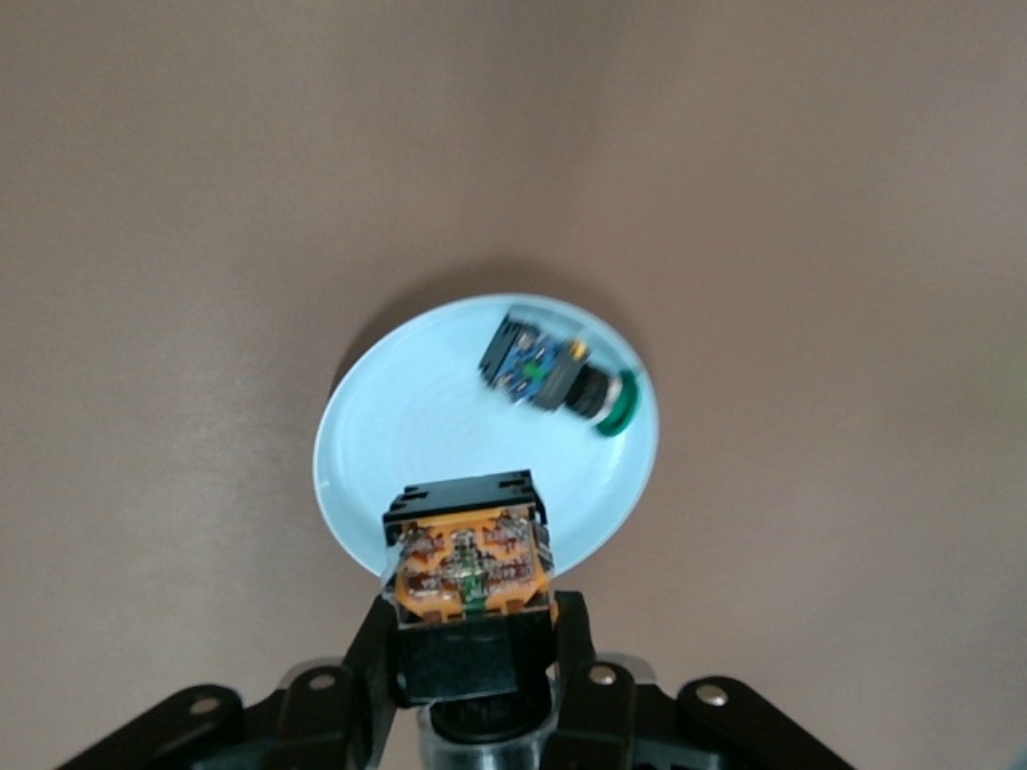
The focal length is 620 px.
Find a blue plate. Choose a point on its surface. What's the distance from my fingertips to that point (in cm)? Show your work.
Where the fingertips would meet: pixel (479, 627), depth ≈ 16.4 cm
Blue plate: pixel (411, 416), depth ≈ 32.6 cm
Forward = object depth - fingertip depth = 32.6 - 16.4 = 16.2 cm
Right of the fingertips ≈ -4.6 cm
Down from the fingertips ≈ -5.0 cm
Straight-line distance = √(forward² + right² + down²) = √(16.2² + (-4.6)² + (-5.0)²) = 17.6 cm
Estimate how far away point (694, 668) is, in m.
0.475
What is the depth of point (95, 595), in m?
0.329
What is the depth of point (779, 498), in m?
0.419
